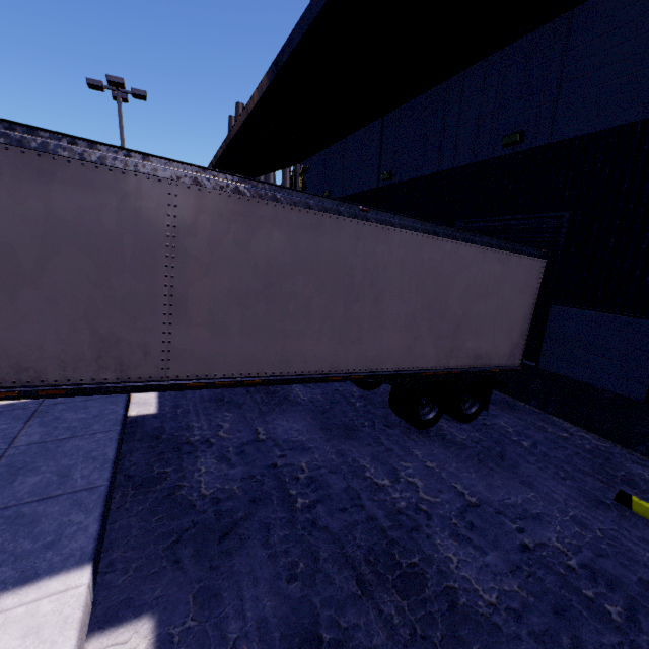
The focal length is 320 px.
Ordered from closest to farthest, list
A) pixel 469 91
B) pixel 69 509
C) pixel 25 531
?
pixel 25 531 → pixel 69 509 → pixel 469 91

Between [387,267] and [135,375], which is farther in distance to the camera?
[387,267]

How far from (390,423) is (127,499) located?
4830 mm

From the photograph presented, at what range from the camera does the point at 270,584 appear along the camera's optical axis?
3271mm

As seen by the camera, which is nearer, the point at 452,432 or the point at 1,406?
the point at 1,406

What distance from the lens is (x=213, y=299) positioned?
14.1 ft

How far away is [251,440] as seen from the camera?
18.8ft

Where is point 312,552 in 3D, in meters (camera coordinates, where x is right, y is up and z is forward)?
(-0.13, -2.59, 3.69)

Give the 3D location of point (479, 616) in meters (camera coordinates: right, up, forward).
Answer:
(1.52, -2.86, 3.19)

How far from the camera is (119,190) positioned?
3602 mm

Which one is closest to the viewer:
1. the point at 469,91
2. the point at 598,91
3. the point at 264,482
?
the point at 264,482

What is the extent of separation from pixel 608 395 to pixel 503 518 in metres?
3.95

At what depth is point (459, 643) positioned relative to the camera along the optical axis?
9.62ft

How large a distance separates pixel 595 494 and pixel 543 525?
1623mm

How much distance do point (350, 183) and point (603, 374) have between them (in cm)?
1186

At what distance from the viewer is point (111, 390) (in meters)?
3.98

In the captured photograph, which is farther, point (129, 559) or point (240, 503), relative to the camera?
point (240, 503)

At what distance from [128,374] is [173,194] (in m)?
2.28

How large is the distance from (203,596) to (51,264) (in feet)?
12.2

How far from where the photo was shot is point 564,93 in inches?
271

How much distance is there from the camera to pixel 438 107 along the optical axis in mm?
9906

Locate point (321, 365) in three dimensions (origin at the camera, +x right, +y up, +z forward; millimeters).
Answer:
(-41, -667, 5270)

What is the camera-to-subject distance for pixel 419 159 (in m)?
10.8
